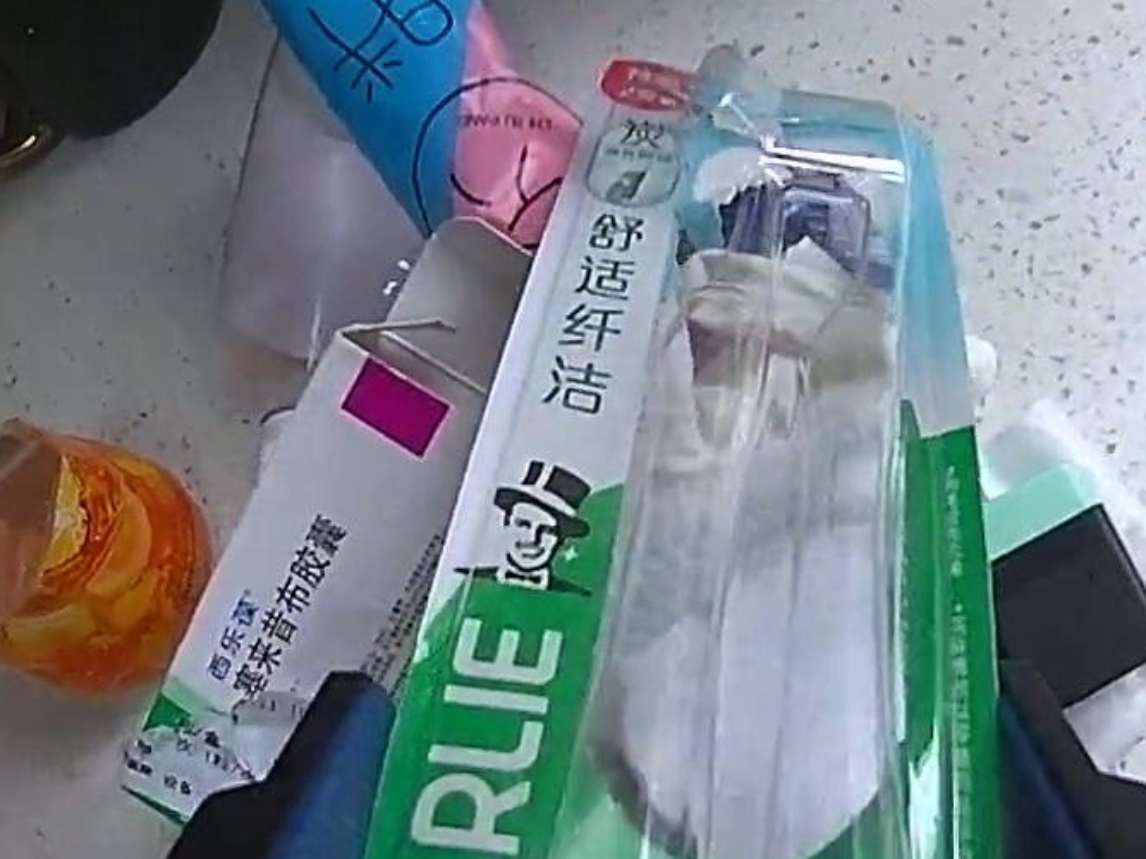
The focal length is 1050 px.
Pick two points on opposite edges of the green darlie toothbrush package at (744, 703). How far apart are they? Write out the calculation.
Actual span ≈ 6.3 cm
Opposite edges: (413, 662), (989, 734)
Apparent span = √((989 - 413)² + (734 - 662)²) = 580 px
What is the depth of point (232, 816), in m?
0.087
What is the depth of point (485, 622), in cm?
11.4
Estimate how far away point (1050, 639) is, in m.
0.175
